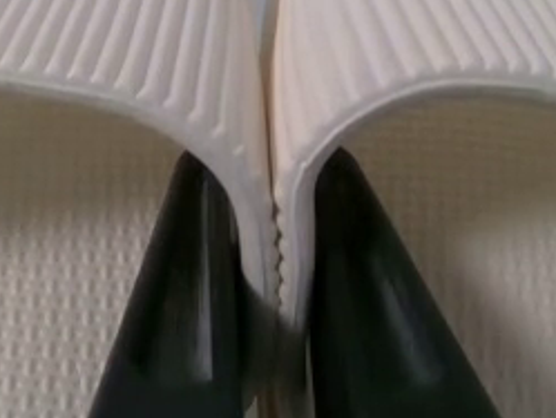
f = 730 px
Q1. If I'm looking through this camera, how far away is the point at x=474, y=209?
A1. 14.4cm

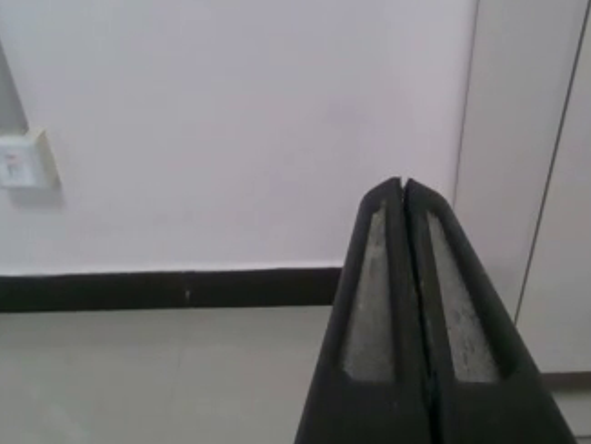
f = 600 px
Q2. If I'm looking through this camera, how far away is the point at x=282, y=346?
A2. 93.5cm

